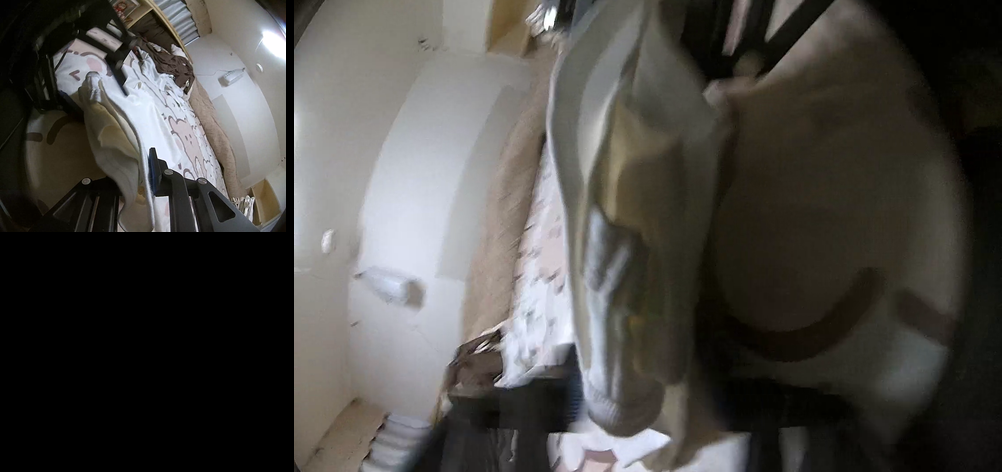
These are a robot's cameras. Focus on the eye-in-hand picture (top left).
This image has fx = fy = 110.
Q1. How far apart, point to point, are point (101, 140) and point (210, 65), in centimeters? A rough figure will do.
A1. 154

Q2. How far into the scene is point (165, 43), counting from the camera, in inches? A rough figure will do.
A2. 31

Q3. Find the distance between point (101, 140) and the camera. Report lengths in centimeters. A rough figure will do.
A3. 9

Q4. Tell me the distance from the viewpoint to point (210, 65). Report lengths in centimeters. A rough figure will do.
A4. 109

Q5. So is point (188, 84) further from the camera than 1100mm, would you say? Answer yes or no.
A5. No.

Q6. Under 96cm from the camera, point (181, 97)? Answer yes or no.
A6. Yes.

